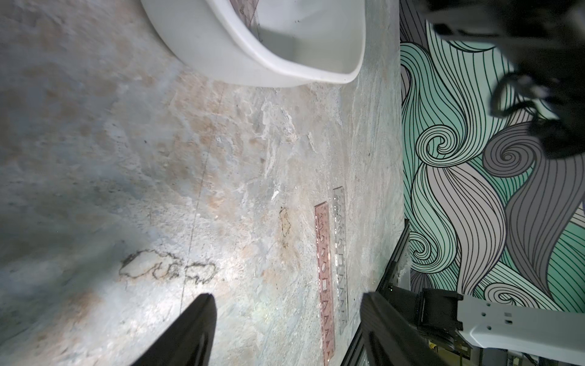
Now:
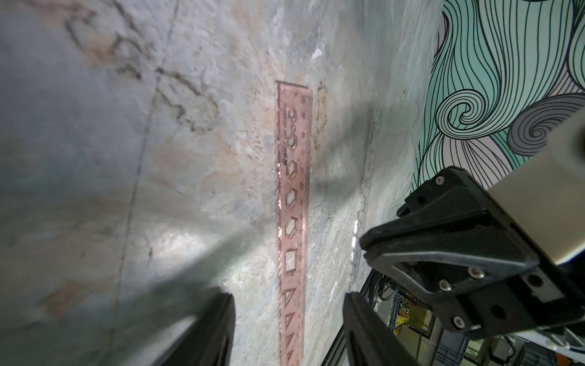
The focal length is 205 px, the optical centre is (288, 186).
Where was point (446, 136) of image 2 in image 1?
[429, 166]
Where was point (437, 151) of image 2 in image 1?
[423, 179]
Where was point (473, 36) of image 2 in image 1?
[433, 81]
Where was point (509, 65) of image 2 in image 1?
[469, 102]
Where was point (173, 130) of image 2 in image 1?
[194, 288]
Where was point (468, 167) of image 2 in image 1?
[454, 192]
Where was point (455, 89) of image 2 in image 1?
[428, 125]
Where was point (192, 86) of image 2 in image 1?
[201, 263]
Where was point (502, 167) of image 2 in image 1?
[484, 188]
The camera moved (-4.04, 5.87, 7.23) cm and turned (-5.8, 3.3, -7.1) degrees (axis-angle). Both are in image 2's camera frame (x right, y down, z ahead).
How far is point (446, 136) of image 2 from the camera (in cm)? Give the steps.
Match in image 1: (429, 166)
Lens distortion: small
Corrected for the turn = (429, 166) rotated by (5.8, -3.3, 7.1) degrees = (416, 162)
Parallax in x = 416 - 446 = -30 px
Pixels from centre = 416 - 288 = 128 px
Depth = (focal length · move right - pixels from centre · move ahead) / parallax = (205 · (-4.04) - 128 · 7.23) / (-30) = (-828.2 - 925.44) / (-30) = -1753.64 / (-30) = 58.5 cm
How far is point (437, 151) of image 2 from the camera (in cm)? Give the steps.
Match in image 1: (423, 179)
Lens distortion: small
Corrected for the turn = (423, 179) rotated by (5.8, -3.3, 7.1) degrees = (408, 174)
Parallax in x = 408 - 437 = -29 px
Pixels from centre = 408 - 288 = 120 px
Depth = (focal length · move right - pixels from centre · move ahead) / parallax = (205 · (-4.04) - 120 · 7.23) / (-29) = (-828.2 - 867.6) / (-29) = -1695.8 / (-29) = 58.5 cm
